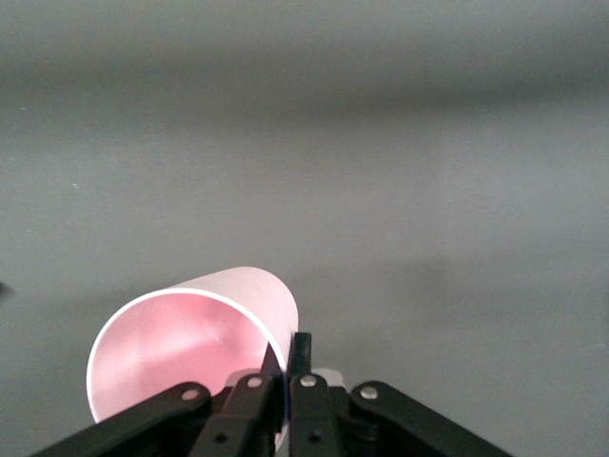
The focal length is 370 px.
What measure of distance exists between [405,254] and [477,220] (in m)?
0.097

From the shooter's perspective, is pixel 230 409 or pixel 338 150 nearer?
pixel 230 409

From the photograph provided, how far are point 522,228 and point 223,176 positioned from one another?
0.374 m

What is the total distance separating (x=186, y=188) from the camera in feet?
1.474

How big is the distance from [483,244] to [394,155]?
156 millimetres

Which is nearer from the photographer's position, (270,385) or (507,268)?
(270,385)

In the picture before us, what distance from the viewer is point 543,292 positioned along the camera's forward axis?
18.09 inches

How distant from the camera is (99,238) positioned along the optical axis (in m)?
0.456

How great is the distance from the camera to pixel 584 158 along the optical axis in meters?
0.442

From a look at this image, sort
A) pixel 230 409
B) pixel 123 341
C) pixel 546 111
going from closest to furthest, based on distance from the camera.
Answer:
pixel 230 409, pixel 123 341, pixel 546 111

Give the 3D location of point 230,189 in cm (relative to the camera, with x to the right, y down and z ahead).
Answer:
(-9.3, -4.9, 44.9)

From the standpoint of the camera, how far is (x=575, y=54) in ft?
1.410

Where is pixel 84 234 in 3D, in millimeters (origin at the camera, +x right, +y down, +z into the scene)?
(-278, 6, 456)

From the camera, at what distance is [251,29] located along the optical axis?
42.9cm

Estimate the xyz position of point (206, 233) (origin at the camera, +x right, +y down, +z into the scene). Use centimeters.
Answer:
(-12.5, 0.5, 45.5)

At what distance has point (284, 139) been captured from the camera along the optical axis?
0.442m

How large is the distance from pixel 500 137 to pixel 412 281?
0.204 meters

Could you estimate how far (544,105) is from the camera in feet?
1.430

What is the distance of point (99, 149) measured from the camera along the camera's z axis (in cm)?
44.5

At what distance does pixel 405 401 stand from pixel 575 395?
0.513 metres

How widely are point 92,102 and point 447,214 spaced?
45.1 cm

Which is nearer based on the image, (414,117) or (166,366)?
(166,366)

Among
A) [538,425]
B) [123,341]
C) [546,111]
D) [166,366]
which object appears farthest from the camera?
[538,425]
